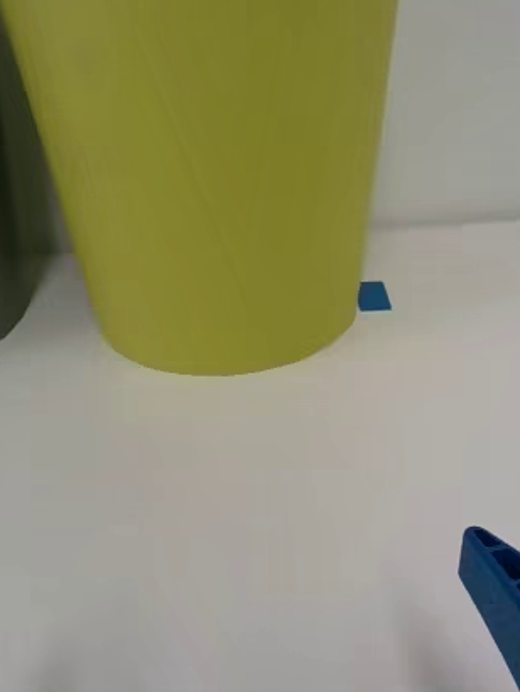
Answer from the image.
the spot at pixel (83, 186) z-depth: 305 mm.
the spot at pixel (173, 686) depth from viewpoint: 199 mm.
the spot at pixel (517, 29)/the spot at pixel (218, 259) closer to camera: The spot at pixel (218, 259).
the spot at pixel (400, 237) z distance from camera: 495 mm.
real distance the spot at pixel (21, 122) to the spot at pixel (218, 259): 216 mm.
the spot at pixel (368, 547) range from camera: 245 mm.
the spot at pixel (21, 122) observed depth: 435 mm.
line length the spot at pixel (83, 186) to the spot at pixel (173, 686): 215 mm.
